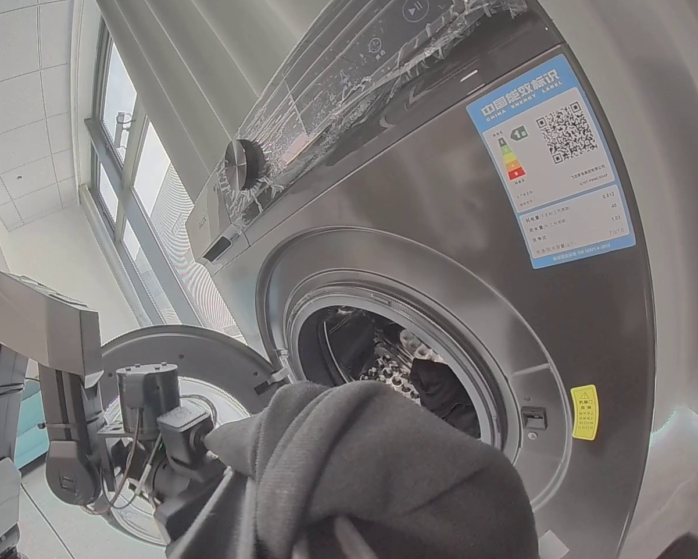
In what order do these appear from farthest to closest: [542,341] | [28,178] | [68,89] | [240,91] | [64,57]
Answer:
1. [28,178]
2. [68,89]
3. [64,57]
4. [240,91]
5. [542,341]

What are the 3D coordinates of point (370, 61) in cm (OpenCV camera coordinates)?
(2.1, -14.8, 18.5)

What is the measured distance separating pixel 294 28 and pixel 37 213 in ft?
13.067

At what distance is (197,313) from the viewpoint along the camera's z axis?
2.484m

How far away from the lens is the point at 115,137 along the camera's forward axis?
6.077ft

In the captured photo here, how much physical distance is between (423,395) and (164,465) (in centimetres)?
46.8

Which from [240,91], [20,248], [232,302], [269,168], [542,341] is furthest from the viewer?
[20,248]

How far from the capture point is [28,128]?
153.4cm

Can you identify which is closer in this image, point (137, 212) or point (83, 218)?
point (137, 212)

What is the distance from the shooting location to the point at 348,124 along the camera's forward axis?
0.724 ft

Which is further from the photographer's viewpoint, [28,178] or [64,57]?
[28,178]

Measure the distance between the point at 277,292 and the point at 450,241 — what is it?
0.265 m

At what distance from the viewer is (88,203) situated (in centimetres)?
273.9

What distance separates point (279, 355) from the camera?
0.501 m

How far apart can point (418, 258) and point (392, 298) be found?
0.056 metres

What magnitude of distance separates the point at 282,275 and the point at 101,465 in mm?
302

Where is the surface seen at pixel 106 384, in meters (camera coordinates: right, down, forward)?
(-0.380, 0.168, 0.360)

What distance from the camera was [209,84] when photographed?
82.5 centimetres

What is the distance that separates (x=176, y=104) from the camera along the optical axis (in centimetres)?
92.7

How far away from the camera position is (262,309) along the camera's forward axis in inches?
18.38

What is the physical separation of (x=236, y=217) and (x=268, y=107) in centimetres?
15.0

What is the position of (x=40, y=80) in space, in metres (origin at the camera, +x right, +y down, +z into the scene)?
(-2.256, -1.675, 1.306)

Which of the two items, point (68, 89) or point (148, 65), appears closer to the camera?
point (148, 65)
